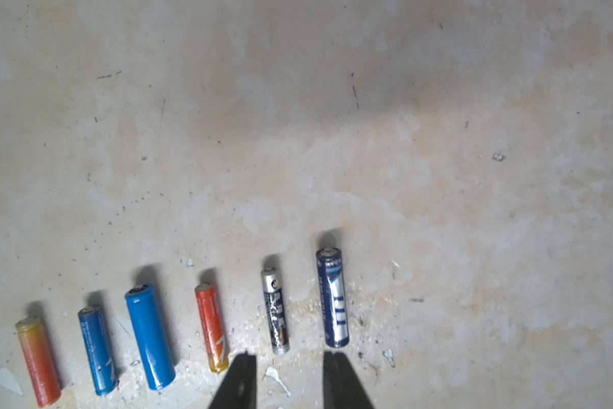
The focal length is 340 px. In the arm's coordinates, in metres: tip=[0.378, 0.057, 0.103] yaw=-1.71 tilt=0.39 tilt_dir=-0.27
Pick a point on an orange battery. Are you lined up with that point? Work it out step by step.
Orange battery: at (31, 331)
Spot straight below the gripper: (267, 269)
Offset right in the image ≈ -0.118 m
Offset up in the image ≈ -0.028 m
Image right, in the arm's axes = (cos(yaw), sin(yaw)) = (cos(-1.71), sin(-1.71)) = (-0.139, -0.990)
Image up, in the arm's axes = (-sin(yaw), cos(yaw)) = (0.990, -0.139)
Move = offset right · image right + offset up · image up = -0.118 · (-0.139, -0.990) + (-0.028) · (0.990, -0.139) = (-0.011, 0.121) m
New position = tip + move = (0.378, 0.057) + (-0.011, 0.121) = (0.367, 0.178) m
Distance to move = √((-0.011)² + 0.121²) = 0.121 m
Lined up (within 0.02 m)? 0.121 ≥ 0.02, so no
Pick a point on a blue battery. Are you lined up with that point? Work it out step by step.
Blue battery: at (140, 297)
Spot straight below the gripper: (267, 269)
Offset right in the image ≈ -0.063 m
Offset up in the image ≈ -0.011 m
Image right, in the arm's axes = (cos(yaw), sin(yaw)) = (cos(-1.71), sin(-1.71)) = (-0.139, -0.990)
Image up, in the arm's axes = (-sin(yaw), cos(yaw)) = (0.990, -0.139)
Move = offset right · image right + offset up · image up = -0.063 · (-0.139, -0.990) + (-0.011) · (0.990, -0.139) = (-0.002, 0.064) m
New position = tip + move = (0.378, 0.057) + (-0.002, 0.064) = (0.376, 0.121) m
Distance to move = √((-0.002)² + 0.064²) = 0.064 m
Lined up (within 0.02 m)? 0.064 ≥ 0.02, so no
